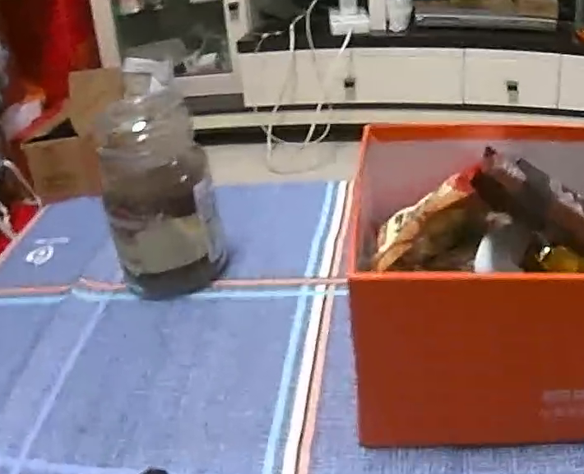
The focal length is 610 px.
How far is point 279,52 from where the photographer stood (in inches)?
60.78

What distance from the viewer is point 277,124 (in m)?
1.63

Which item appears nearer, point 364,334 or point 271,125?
point 364,334

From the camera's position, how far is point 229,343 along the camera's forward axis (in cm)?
37.9

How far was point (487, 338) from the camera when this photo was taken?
0.801 ft

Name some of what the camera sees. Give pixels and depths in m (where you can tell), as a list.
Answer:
- glass jar [158,210]
- cloth-covered table [117,407]: 0.342 m
- brown chocolate pack [544,198]: 0.250 m

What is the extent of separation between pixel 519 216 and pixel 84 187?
137.3 centimetres

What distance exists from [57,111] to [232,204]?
129.9cm

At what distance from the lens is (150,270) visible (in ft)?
1.37

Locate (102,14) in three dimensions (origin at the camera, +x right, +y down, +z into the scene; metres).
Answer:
(-0.582, -0.679, 1.707)

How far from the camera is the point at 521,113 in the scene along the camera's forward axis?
4.860ft

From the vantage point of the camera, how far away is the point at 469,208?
30.5cm

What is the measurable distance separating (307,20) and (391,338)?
1.42 m

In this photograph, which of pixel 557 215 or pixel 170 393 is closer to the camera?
pixel 557 215

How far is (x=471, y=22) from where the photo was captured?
57.56 inches

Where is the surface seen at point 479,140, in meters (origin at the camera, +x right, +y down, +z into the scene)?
(0.117, -0.063, 0.374)

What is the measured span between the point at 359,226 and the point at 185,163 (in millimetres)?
161

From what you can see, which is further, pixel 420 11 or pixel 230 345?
pixel 420 11
